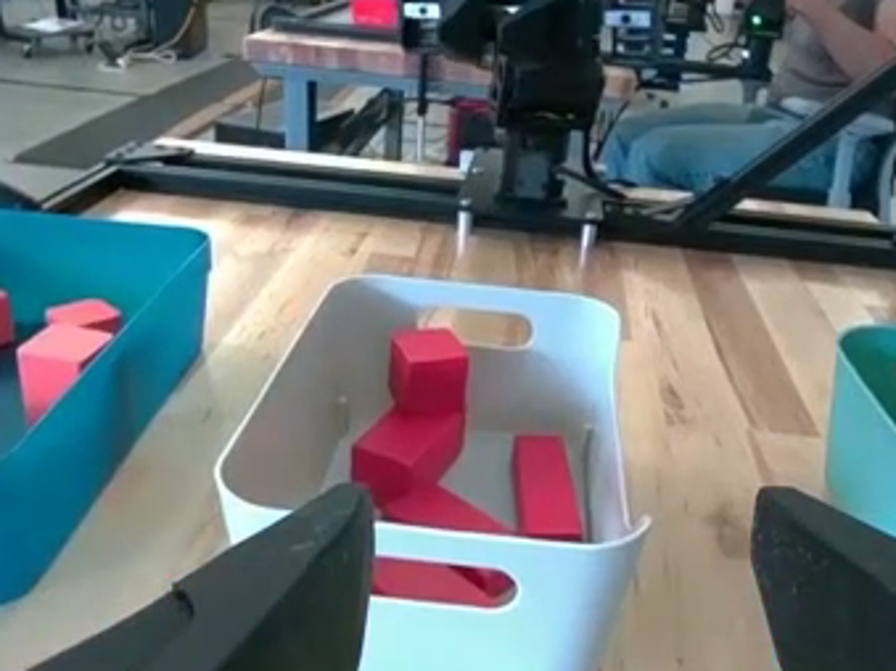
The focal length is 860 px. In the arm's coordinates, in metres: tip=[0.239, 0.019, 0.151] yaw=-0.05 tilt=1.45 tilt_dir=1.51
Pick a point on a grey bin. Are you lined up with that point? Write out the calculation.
Grey bin: pixel (418, 492)
Where the gripper would land if it went straight down: below the image
Gap right in the image ≈ -0.037 m
Gap up in the image ≈ 0.217 m
Image right, in the arm's axes = (cos(yaw), sin(yaw)) = (cos(-0.05), sin(-0.05)) = (0.999, -0.050)
Image up, in the arm's axes = (-sin(yaw), cos(yaw)) = (0.050, 0.999)
Move = gap right × image right + gap up × image up = -0.037 × (0.999, -0.050) + 0.217 × (0.050, 0.999) = (-0.026, 0.219) m
New position = tip + move = (0.239, 0.019) + (-0.026, 0.219) = (0.213, 0.238) m
Length of the move = √((-0.026)² + 0.219²) = 0.221 m
Lined up (within 0.02 m)? 0.221 ≥ 0.02, so no
